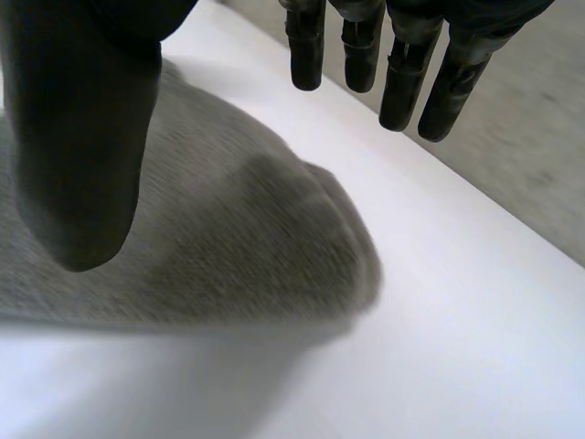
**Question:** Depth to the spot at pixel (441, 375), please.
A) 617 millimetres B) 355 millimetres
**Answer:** B) 355 millimetres

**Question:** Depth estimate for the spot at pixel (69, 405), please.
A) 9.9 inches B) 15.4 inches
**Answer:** A) 9.9 inches

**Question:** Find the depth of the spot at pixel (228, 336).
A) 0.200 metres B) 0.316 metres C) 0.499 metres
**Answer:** B) 0.316 metres

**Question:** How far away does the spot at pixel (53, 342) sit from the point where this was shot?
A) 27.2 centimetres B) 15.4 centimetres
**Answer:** A) 27.2 centimetres

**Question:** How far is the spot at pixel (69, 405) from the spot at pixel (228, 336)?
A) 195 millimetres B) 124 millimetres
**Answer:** B) 124 millimetres

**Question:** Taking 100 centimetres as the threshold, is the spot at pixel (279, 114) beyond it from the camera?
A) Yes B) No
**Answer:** B) No

